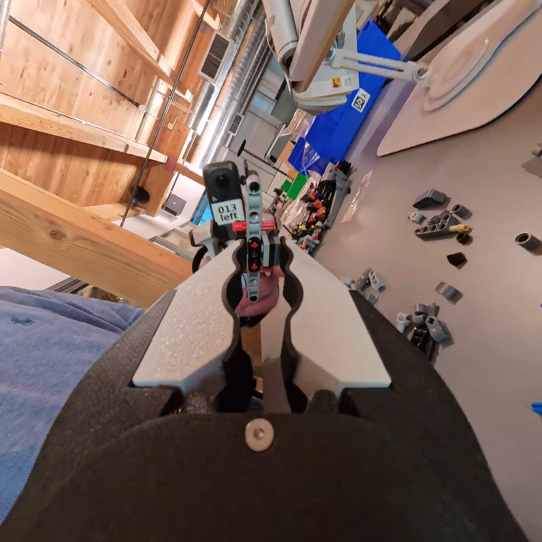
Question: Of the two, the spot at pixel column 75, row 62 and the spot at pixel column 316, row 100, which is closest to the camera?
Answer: The spot at pixel column 316, row 100

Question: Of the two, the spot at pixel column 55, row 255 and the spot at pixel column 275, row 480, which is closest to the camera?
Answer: The spot at pixel column 275, row 480

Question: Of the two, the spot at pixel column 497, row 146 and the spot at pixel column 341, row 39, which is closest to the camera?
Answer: The spot at pixel column 497, row 146

